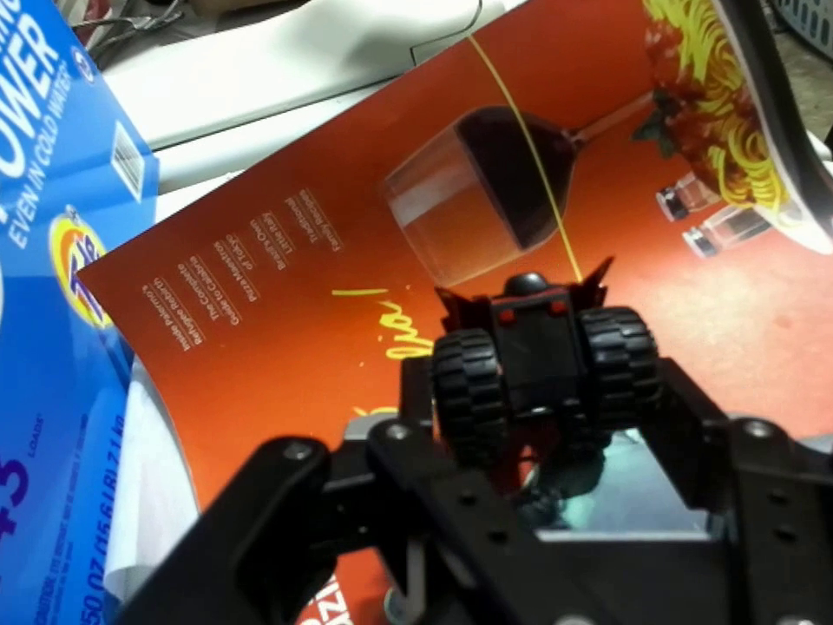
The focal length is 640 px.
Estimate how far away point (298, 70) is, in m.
0.429
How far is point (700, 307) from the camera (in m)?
0.239
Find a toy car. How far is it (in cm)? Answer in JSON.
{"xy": [545, 374], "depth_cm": 15.2}
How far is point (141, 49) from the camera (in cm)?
52.7
